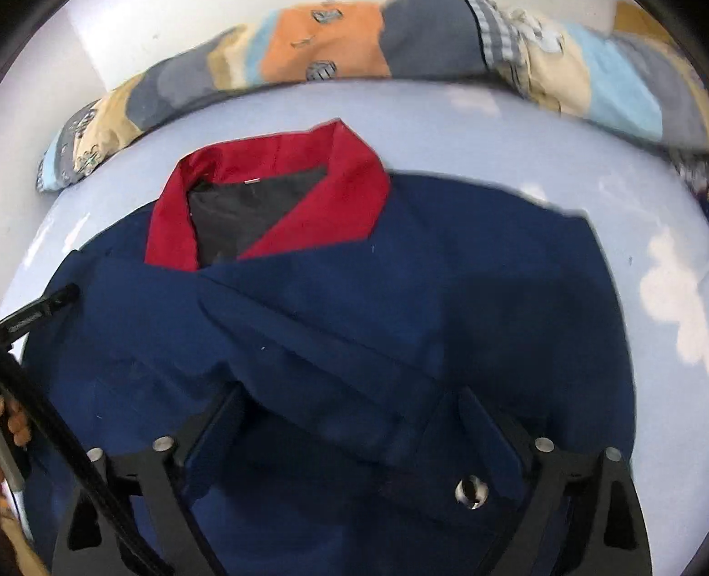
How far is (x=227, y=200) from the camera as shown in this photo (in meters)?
0.179

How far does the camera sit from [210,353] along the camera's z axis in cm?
11.0

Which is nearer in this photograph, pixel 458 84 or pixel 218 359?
pixel 218 359

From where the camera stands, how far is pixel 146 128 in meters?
0.368

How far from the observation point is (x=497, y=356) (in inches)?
4.09

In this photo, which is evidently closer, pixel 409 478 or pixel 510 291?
pixel 409 478

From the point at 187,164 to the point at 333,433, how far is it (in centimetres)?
22.7

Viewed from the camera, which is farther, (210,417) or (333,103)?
(333,103)

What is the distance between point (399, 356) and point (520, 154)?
0.671 ft

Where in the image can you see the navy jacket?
[338, 312]

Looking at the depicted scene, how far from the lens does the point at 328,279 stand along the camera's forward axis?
12.4 centimetres

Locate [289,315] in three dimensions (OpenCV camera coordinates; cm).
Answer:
(-2.8, 1.2, 11.9)

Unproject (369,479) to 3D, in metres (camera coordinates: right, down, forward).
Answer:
(0.006, 0.072, 0.087)

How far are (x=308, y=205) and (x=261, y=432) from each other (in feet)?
0.355

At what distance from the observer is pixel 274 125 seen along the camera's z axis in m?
0.257

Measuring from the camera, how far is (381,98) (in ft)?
0.857

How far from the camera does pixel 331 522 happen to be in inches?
2.97

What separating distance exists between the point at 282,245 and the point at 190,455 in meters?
0.102
